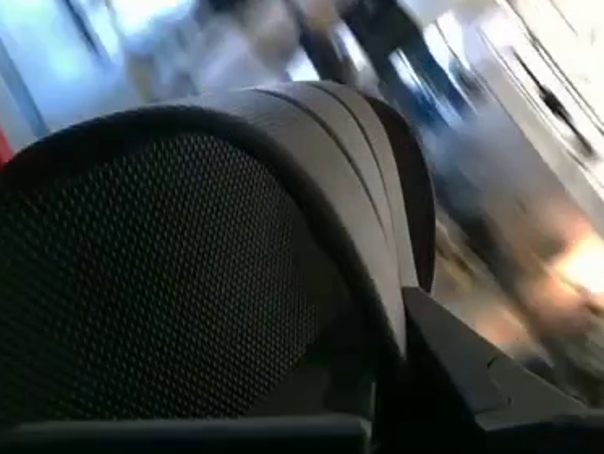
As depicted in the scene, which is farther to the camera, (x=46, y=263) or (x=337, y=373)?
(x=46, y=263)

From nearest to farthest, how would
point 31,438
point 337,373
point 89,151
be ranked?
point 31,438
point 337,373
point 89,151

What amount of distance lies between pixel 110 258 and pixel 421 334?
0.057 m

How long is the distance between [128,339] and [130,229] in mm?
21

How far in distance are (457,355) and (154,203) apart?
0.059m

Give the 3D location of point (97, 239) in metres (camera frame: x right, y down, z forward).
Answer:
(-0.036, 0.002, 0.097)

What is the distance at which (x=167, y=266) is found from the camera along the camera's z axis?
0.328ft

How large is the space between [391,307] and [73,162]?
6.0 centimetres

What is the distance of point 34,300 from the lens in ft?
0.321

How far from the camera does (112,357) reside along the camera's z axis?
102mm

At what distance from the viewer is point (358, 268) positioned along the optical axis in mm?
80

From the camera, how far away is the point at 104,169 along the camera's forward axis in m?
0.094

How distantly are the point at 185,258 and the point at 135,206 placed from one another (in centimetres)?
1.3

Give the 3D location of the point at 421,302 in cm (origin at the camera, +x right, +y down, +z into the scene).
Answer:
(2.2, 1.4, 9.6)

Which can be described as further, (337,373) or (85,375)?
(85,375)

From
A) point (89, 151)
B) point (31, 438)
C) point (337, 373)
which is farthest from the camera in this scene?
point (89, 151)

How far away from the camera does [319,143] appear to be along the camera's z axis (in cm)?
9.4

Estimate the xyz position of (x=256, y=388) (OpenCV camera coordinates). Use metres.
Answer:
(-0.009, 0.033, 0.108)

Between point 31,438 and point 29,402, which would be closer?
point 31,438

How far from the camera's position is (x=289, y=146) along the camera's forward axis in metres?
0.082

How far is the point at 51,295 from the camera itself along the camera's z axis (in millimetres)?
98

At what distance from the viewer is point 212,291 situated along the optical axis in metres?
0.103
